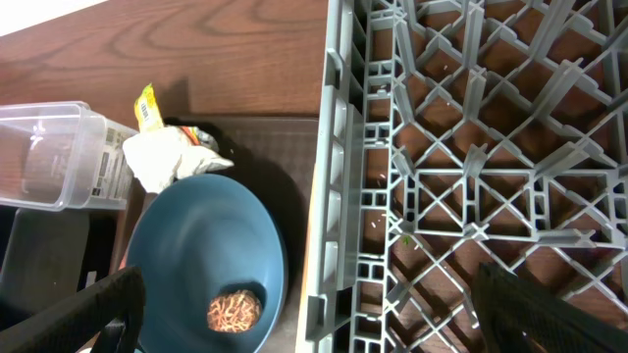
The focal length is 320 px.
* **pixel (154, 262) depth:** 377 millimetres
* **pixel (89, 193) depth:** 384 millimetres
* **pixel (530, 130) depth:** 271 millimetres
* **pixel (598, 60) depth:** 255 millimetres
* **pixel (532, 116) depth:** 265 millimetres
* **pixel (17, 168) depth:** 574 millimetres
